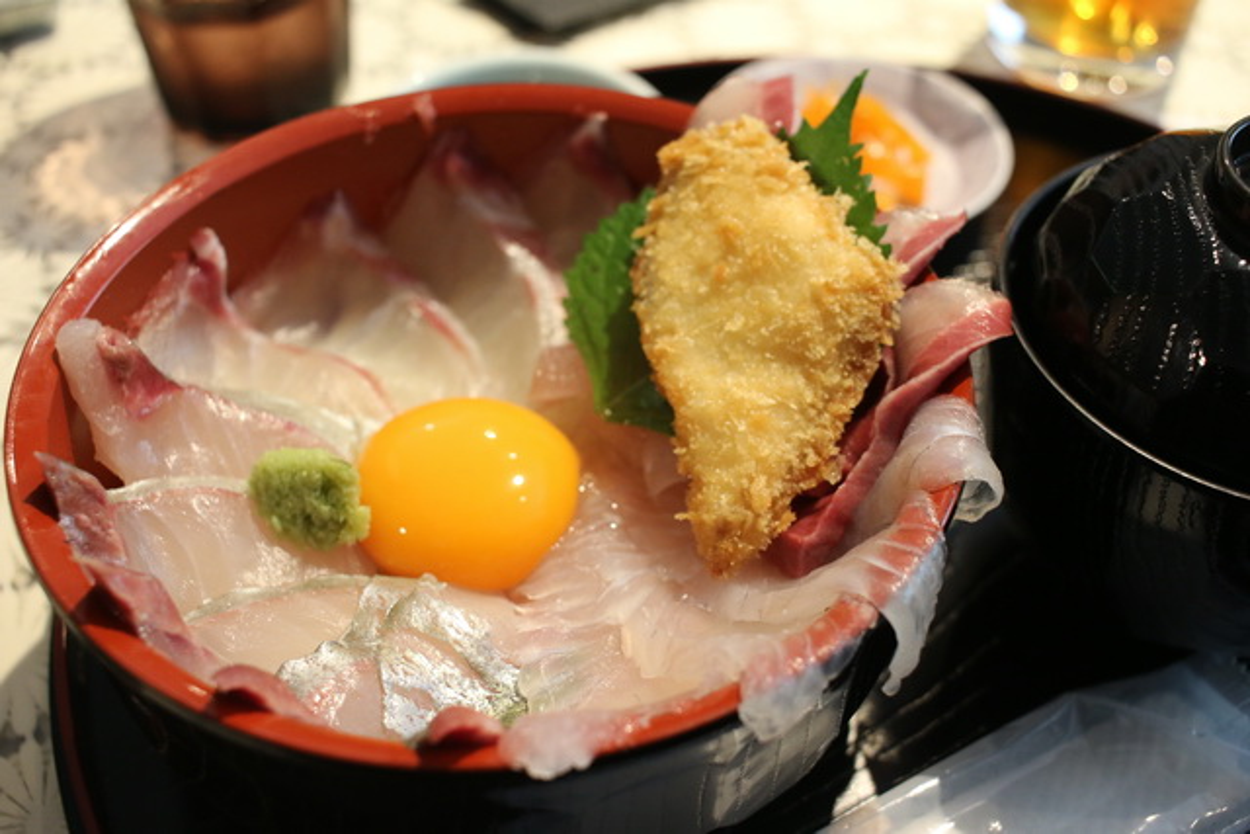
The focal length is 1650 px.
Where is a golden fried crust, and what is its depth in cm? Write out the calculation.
Position in the image: (756, 329)
Edge pixels: (749, 118), (760, 551)
Apparent size = √((760 − 749)² + (551 − 118)²) = 433 px
True size ≈ 7.8 cm
Distance = focal length × true size ÷ apparent size = 1650 × 7.8 ÷ 433 = 29.7 cm
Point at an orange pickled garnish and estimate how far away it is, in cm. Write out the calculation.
Position in the image: (879, 147)
Edge pixels: (825, 90), (922, 200)
Apparent size = √((922 − 825)² + (200 − 90)²) = 147 px
True size ≈ 3.8 cm
Distance = focal length × true size ÷ apparent size = 1650 × 3.8 ÷ 147 = 42.7 cm
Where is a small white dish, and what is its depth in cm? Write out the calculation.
Position in the image: (918, 112)
Edge pixels: (743, 65), (1012, 163)
Apparent size = √((1012 − 743)² + (163 − 65)²) = 286 px
True size ≈ 7.6 cm
Distance = focal length × true size ÷ apparent size = 1650 × 7.6 ÷ 286 = 43.8 cm
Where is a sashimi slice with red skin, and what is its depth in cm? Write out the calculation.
Position in the image: (885, 422)
Edge pixels: (788, 571), (975, 286)
Apparent size = √((975 − 788)² + (571 − 286)²) = 341 px
True size ≈ 6.0 cm
Distance = focal length × true size ÷ apparent size = 1650 × 6.0 ÷ 341 = 29.0 cm
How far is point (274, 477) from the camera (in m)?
0.295
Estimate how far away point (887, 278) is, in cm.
29.7
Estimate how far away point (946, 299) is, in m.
0.292
